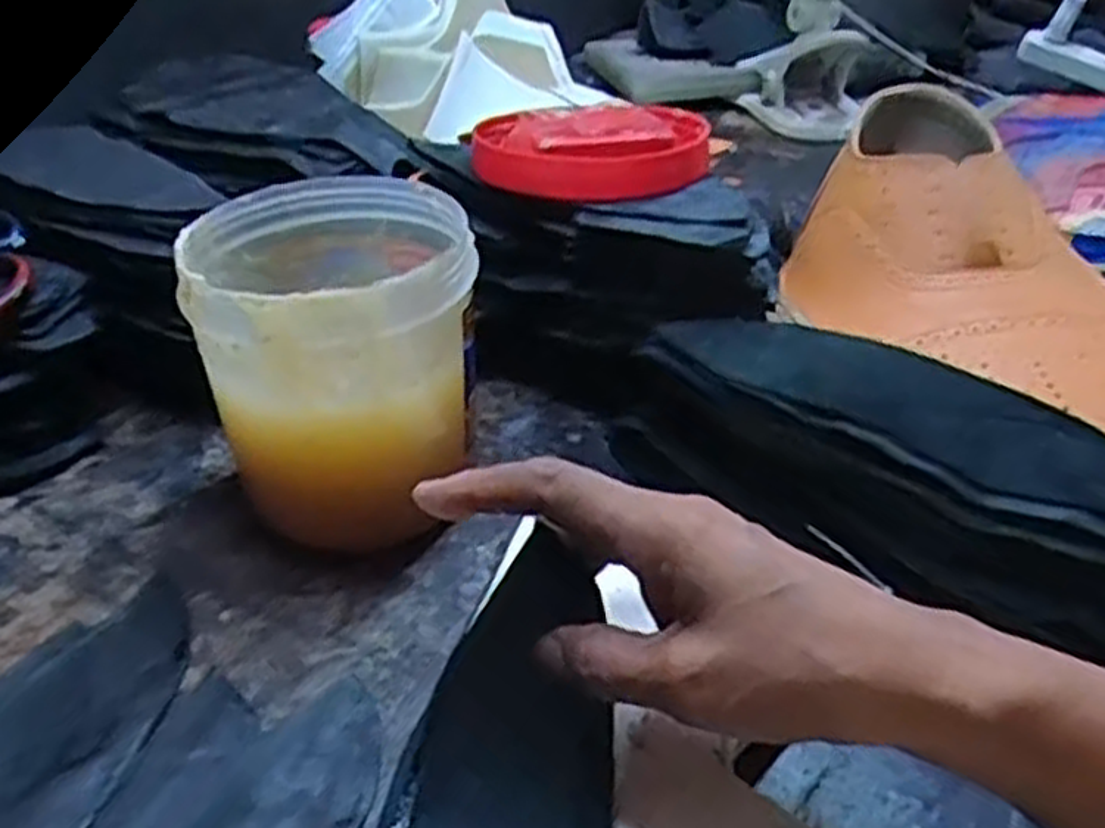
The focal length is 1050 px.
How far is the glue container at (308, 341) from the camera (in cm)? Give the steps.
Edges: (337, 176), (334, 551)
Actual size ≈ 16.7 cm
Apparent size = √((337 - 334)² + (551 - 176)²) = 375 px
Distance = focal length × actual size / apparent size = 1050 × 16.7 / 375 = 46.8 cm
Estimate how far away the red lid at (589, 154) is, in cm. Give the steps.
Edges: (469, 155), (709, 155)
Actual size ≈ 12.1 cm
Apparent size = 709 - 469 = 240 px
Distance = focal length × actual size / apparent size = 1050 × 12.1 / 240 = 52.9 cm
